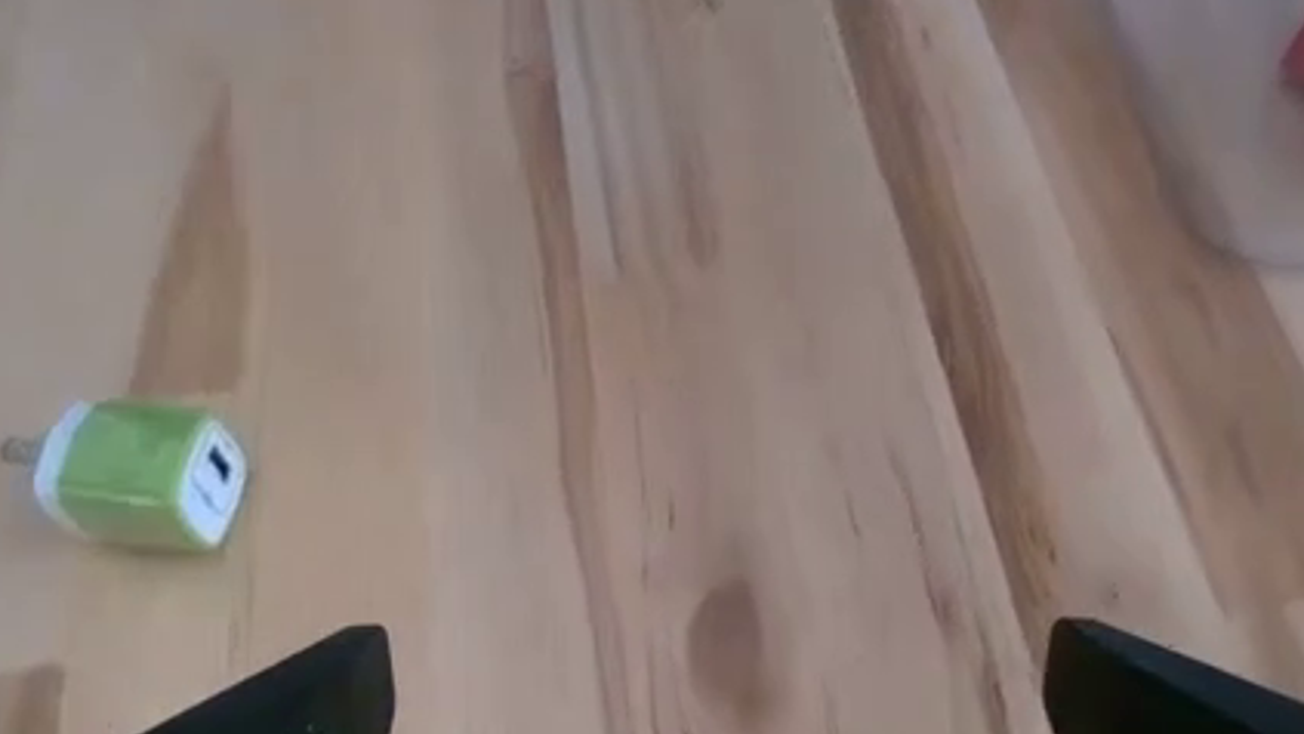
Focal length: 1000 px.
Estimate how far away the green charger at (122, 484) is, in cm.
23.4
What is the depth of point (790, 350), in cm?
25.8
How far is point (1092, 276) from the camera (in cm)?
26.2
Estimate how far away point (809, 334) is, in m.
0.260
